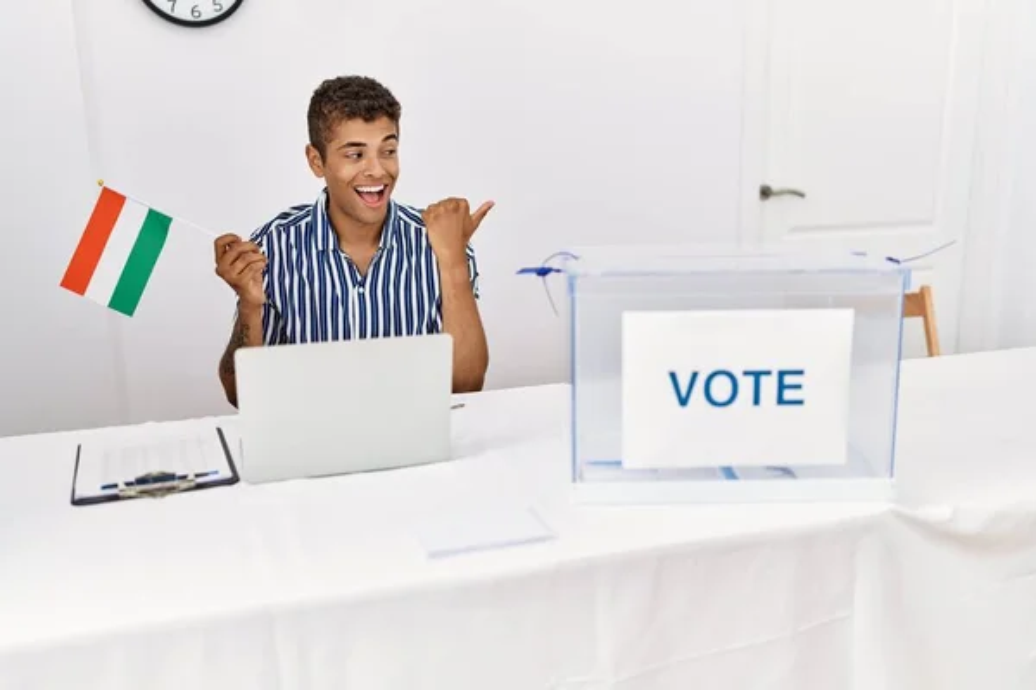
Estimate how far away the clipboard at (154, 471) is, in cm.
121.0
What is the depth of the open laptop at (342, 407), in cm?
121.7
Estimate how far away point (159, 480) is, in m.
1.224
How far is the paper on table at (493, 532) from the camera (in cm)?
106.6
